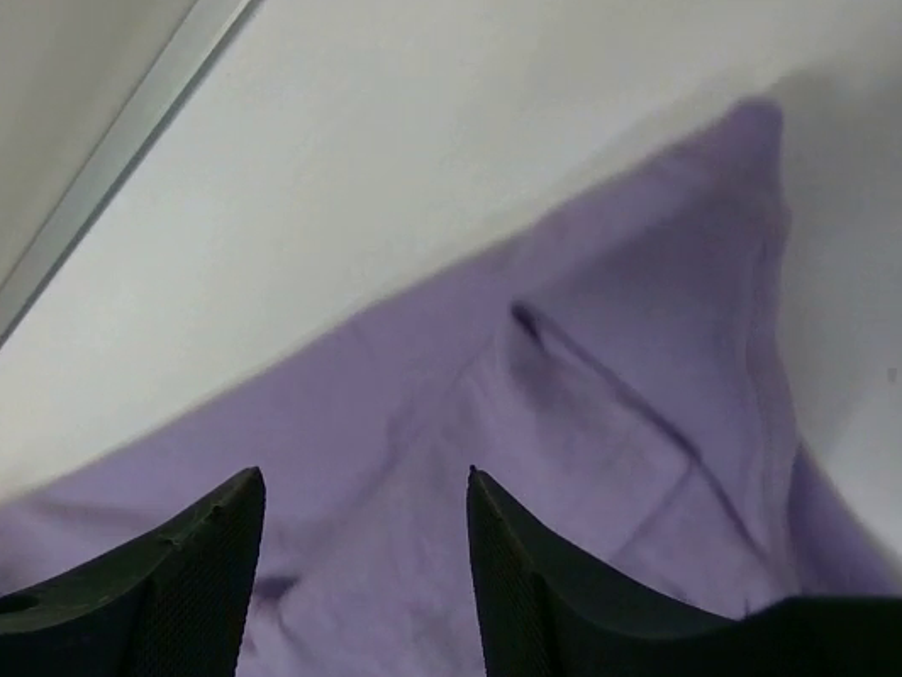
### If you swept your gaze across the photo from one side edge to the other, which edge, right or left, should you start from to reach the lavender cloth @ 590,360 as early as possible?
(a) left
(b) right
b

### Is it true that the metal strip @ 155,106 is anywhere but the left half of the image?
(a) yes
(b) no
b

